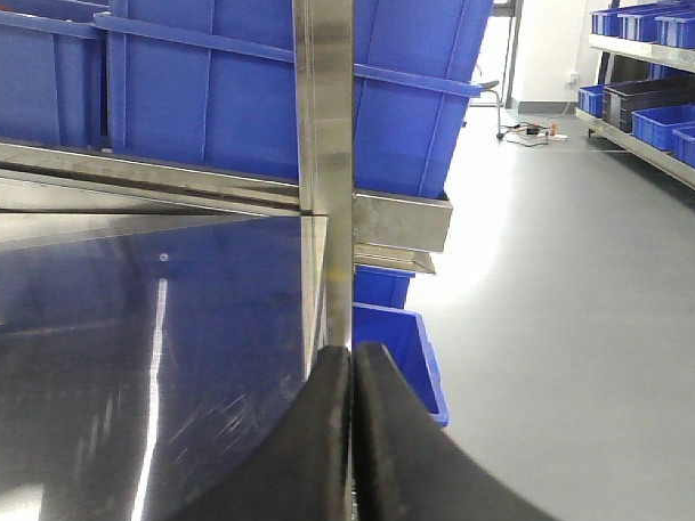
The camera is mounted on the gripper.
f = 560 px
[request] Does the gap between the lens and the spot at pixel (160,440) exceed 0.26 metres? Format: JSON
[reply] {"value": true}
[request] In the actual world, the spot at pixel (93,68) is how far from the spot at pixel (571,309) (metres)? Format: JSON
[reply] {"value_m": 1.793}
[request] How far is the spot at pixel (35,436) from where the picture was taken (metres)? Format: JSON
[reply] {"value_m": 0.329}
[request] If I'm looking through this camera, how far away is the spot at pixel (620,391) (metres)? Format: JSON
[reply] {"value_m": 1.617}
[request] depth check: the spot at pixel (93,68) vs the spot at pixel (571,309), which is farther
Format: JSON
[reply] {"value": "spot at pixel (571,309)"}
